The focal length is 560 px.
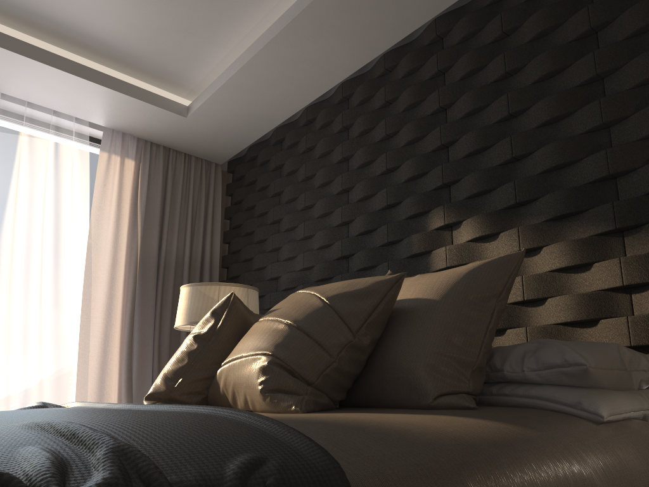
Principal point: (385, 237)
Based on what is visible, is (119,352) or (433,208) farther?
(119,352)

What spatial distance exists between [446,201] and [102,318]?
2548mm

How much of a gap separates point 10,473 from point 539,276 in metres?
1.85

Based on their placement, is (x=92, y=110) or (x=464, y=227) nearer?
(x=464, y=227)

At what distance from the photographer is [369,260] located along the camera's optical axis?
295 cm

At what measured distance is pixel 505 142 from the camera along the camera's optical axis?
236 centimetres

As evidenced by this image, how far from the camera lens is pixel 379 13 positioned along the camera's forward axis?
9.22 ft

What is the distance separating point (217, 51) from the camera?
11.2ft

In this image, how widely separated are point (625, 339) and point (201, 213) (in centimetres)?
349

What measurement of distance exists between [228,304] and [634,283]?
4.40ft

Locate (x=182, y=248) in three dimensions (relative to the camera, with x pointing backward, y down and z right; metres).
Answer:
(-4.31, 0.08, -1.57)

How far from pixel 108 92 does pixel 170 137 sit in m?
0.69

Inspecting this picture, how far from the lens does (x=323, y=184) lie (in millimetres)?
3449

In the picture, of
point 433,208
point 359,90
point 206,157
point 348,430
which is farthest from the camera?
point 206,157

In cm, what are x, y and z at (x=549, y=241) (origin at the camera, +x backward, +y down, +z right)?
(-214, 2, 63)

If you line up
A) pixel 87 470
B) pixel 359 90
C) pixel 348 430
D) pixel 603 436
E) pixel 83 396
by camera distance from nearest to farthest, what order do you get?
pixel 87 470 → pixel 348 430 → pixel 603 436 → pixel 359 90 → pixel 83 396

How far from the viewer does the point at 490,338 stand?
1.66m

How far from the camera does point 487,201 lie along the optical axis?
2.43m

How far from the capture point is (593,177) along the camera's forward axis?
203 centimetres

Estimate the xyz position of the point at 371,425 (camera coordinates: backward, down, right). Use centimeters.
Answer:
(-112, 37, -3)

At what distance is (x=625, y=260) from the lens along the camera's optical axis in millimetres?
1879

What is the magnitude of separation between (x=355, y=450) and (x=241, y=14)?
2.78 metres

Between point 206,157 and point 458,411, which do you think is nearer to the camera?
point 458,411
